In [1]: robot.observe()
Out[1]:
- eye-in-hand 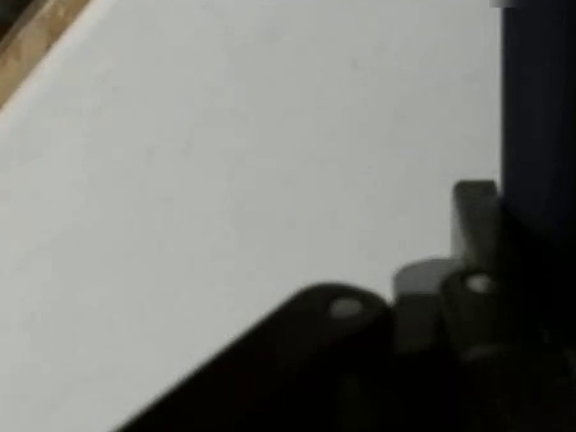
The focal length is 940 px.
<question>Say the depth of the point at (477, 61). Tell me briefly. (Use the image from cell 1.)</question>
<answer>The camera is 220 millimeters from the point at (477, 61).</answer>
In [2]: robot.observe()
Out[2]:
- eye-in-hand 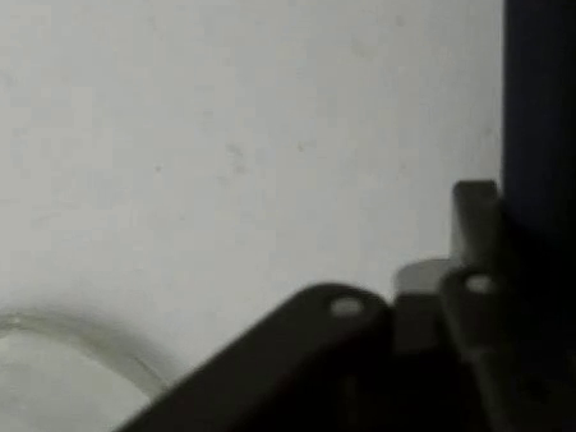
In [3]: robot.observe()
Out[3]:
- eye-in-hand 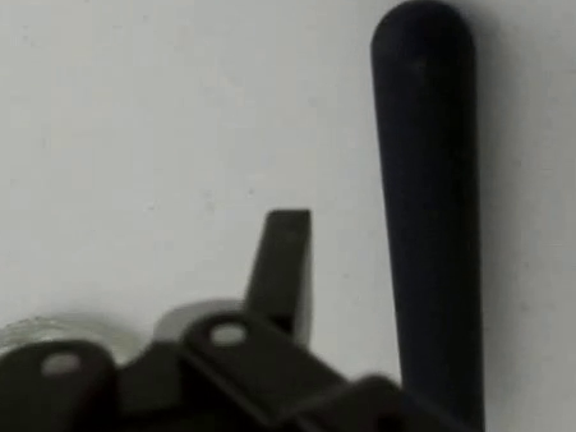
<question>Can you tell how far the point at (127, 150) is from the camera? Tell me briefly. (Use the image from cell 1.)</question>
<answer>Depth: 268 millimeters.</answer>
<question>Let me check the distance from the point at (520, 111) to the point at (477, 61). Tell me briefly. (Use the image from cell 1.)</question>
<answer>About 73 millimeters apart.</answer>
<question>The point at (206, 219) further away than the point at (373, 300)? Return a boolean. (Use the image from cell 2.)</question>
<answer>true</answer>
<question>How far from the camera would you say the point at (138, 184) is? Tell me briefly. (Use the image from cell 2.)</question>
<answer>The point at (138, 184) sits about 208 millimeters away.</answer>
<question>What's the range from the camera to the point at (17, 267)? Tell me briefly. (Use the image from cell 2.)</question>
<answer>It's 233 millimeters away.</answer>
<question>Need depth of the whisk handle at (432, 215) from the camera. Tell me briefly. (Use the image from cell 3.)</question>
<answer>Its depth is about 223 millimeters.</answer>
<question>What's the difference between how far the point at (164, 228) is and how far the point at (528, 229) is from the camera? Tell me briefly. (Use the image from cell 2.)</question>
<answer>Around 62 millimeters deeper.</answer>
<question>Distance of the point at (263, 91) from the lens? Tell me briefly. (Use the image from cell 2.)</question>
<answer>185 millimeters from the camera.</answer>
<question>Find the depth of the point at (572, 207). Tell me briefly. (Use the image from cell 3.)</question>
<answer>Somewhere near 229 millimeters.</answer>
